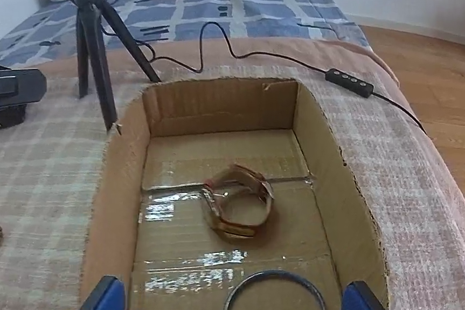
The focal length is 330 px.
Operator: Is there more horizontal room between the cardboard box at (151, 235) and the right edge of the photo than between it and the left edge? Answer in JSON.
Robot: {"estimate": "yes"}
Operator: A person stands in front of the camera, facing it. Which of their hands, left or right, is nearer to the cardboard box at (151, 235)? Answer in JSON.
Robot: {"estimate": "right"}
